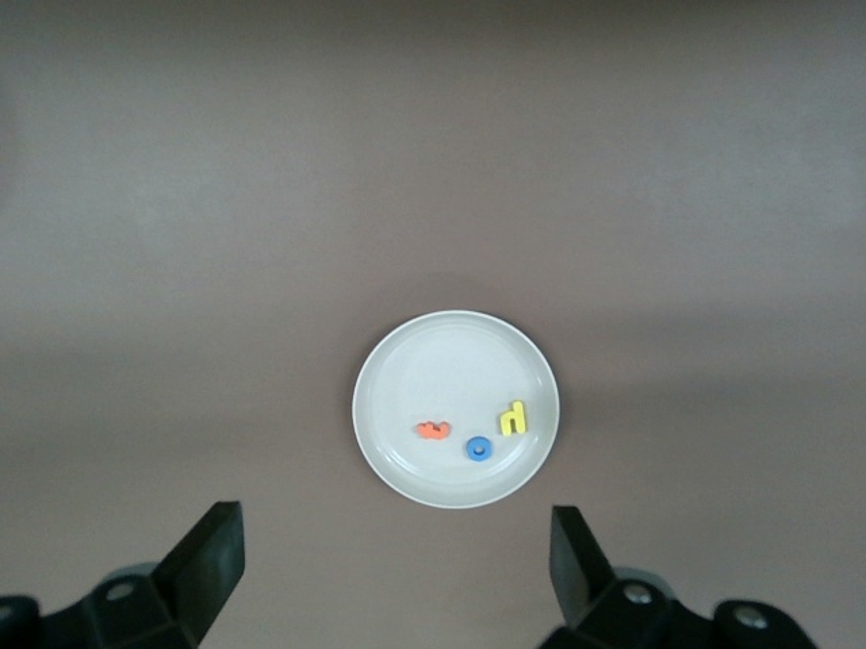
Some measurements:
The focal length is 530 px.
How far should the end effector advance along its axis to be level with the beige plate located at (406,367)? Estimated 13.8 inches.
